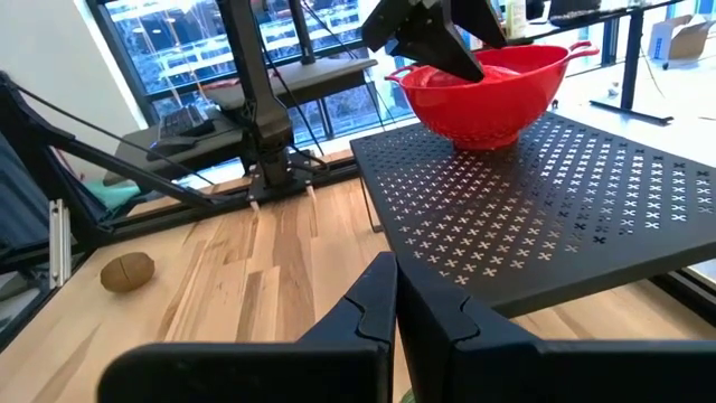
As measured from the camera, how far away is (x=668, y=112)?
260.4 centimetres

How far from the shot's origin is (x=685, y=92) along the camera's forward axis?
9.285ft

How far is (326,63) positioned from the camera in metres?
1.24

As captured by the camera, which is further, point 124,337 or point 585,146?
point 124,337

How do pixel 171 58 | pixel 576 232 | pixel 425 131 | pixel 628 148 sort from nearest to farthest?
1. pixel 576 232
2. pixel 628 148
3. pixel 425 131
4. pixel 171 58

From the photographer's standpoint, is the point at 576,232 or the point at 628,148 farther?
the point at 628,148

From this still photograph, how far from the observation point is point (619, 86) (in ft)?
10.36

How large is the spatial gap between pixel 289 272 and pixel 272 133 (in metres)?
0.27

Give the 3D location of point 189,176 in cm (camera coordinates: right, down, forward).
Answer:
(-44.5, -6.5, 91.5)

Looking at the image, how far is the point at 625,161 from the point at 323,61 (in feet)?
3.94

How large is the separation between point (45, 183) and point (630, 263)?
2.625 ft

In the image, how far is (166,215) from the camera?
70.4cm

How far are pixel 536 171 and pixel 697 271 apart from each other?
0.17 meters

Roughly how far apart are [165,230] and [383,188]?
0.54 m

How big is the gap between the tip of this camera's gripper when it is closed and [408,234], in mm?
134

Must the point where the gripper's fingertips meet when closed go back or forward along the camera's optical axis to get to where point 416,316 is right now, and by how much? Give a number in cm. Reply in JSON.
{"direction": "back", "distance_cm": 3.2}

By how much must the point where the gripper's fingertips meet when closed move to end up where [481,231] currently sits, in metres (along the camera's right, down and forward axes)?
(0.064, 0.000, 0.121)

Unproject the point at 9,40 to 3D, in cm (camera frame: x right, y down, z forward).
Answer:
(-260.4, -117.9, 263.8)

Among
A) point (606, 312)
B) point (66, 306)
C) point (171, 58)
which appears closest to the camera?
point (606, 312)

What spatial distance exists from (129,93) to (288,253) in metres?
3.43

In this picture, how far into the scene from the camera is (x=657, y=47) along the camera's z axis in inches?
133.41

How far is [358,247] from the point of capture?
48.8cm

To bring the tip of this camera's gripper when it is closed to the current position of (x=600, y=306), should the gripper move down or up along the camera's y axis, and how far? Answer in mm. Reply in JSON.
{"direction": "down", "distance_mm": 75}

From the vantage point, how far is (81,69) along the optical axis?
112.78 inches

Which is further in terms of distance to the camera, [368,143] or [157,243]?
[157,243]

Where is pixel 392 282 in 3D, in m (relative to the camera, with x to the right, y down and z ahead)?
(0.006, 0.018, 0.082)

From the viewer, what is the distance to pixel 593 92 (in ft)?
10.57
